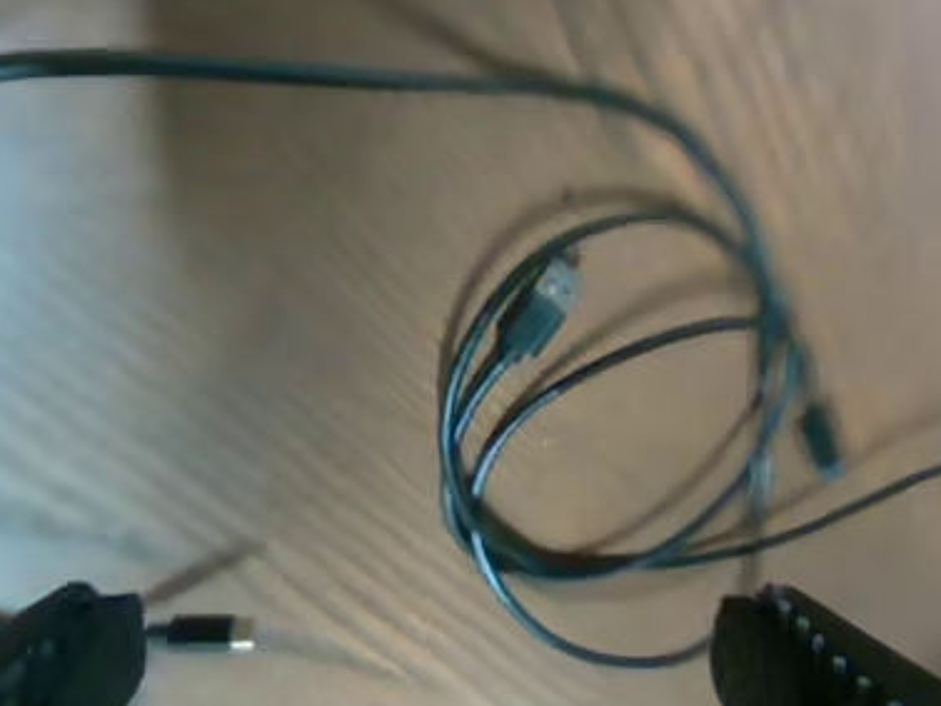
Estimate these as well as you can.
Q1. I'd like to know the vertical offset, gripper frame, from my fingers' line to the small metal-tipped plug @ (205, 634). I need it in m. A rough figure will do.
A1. down: 0.12

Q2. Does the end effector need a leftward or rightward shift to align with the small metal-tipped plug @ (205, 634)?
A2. left

